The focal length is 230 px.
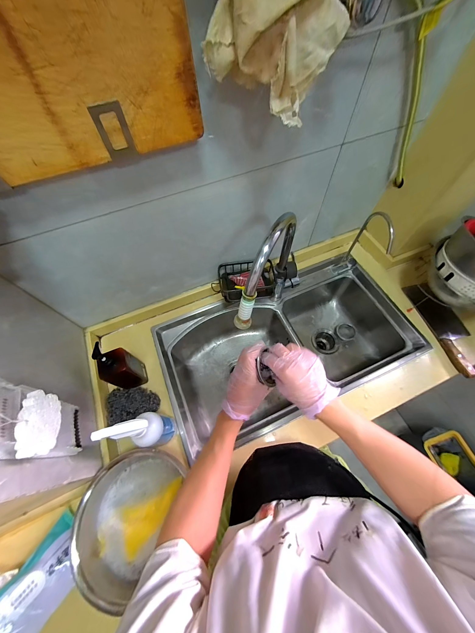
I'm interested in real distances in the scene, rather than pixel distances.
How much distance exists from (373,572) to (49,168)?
2.031 feet

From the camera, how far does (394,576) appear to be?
22.3 centimetres

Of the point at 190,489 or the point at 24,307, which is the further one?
the point at 24,307

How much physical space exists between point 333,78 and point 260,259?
1.193ft

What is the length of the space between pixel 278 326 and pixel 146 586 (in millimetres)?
660

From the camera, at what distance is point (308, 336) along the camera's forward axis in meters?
0.911

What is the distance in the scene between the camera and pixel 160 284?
0.668 m

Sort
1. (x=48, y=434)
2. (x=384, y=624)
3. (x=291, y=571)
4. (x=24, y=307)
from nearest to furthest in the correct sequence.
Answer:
1. (x=384, y=624)
2. (x=291, y=571)
3. (x=48, y=434)
4. (x=24, y=307)

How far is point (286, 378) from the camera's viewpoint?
368mm

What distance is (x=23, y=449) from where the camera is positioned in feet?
1.061

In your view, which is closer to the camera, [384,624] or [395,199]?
[384,624]

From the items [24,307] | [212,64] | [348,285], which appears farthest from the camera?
[348,285]

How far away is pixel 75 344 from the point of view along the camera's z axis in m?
0.621

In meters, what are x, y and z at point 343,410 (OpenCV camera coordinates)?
(0.167, 0.148, 0.359)

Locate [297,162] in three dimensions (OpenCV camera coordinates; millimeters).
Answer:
(140, -359, 529)

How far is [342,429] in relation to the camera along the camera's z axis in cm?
34.9

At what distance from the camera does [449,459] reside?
0.962 metres

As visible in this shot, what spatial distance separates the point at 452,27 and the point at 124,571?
121.5cm

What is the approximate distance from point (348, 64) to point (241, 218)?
331mm

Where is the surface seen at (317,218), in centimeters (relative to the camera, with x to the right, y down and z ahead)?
(25.4, -31.0, 72.1)

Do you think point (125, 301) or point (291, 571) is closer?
point (291, 571)

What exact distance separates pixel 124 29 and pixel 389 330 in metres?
0.891

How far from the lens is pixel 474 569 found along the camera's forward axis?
232mm
